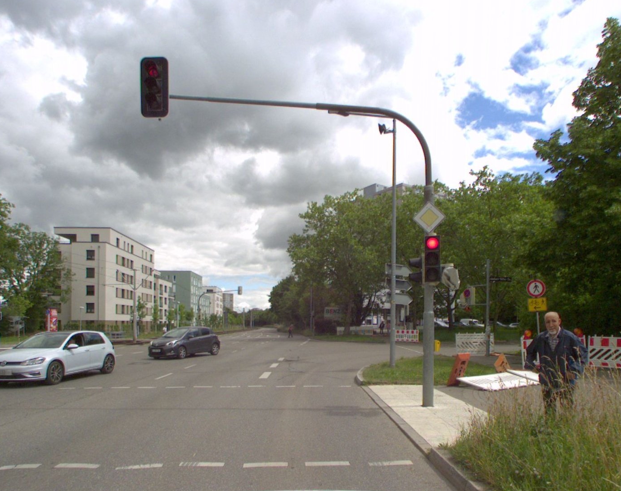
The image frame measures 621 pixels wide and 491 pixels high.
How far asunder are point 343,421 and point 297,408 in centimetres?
128

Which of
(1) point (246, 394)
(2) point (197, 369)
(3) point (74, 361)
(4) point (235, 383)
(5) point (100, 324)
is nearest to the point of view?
(1) point (246, 394)

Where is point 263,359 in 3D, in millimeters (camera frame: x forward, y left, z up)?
(18434, 2100, -4858)

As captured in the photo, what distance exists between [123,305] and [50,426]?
258 ft

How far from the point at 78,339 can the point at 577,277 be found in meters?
20.1

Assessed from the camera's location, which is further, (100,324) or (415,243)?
(100,324)

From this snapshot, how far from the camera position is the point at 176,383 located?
11.2 meters

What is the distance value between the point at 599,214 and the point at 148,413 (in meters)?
16.8

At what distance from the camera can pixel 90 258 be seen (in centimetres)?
7146

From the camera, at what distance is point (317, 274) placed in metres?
46.0

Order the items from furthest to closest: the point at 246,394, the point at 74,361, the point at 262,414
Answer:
the point at 74,361 → the point at 246,394 → the point at 262,414

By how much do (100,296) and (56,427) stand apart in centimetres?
7112

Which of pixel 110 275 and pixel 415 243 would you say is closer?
pixel 415 243

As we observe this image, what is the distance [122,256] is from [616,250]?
77950mm

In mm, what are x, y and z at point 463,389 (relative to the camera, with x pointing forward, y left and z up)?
(9880, -3556, -3302)

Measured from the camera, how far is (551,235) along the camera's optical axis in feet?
52.6

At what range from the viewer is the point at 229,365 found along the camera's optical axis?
15.9 meters

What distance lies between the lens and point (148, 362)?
18.1m

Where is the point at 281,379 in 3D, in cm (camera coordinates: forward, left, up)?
(1192, 83, -372)

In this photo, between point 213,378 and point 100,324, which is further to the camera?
point 100,324

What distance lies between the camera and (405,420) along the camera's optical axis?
649cm

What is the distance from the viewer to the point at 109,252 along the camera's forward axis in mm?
73260

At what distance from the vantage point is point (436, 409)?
285 inches
